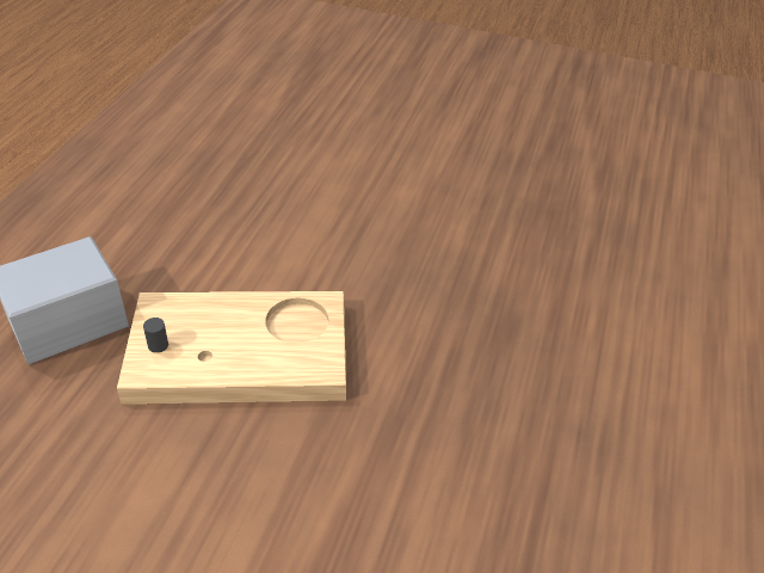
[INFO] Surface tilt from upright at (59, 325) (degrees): 0
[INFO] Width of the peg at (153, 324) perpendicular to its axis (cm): 1
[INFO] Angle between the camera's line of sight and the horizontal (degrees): 43
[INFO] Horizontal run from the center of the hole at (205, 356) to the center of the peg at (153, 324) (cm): 3
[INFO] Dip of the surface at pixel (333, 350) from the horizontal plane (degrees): 0
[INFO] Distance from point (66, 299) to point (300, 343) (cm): 13
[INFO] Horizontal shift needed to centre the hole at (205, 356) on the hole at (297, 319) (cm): 6
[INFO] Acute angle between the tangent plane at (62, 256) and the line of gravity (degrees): 90
